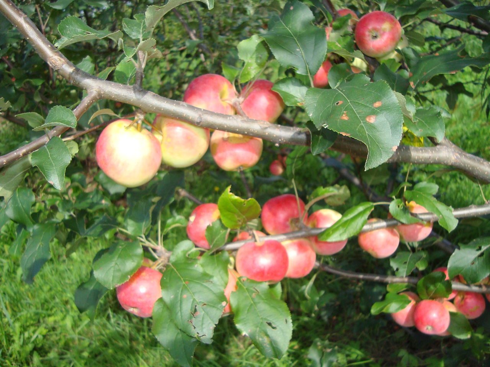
1. Depth reading at the ripe apple at pixel x=128, y=153? Round it.
About 61 centimetres.
2. What's the front-to-back distance from the green leaf at pixel x=360, y=115 to point x=184, y=255, relative to the camera? Round it.
About 18 centimetres.
3. If you measured straight from the ripe apple at pixel x=128, y=153 to the green leaf at pixel x=360, y=115 with a ruler, what would you get? Round it.
About 22 centimetres.
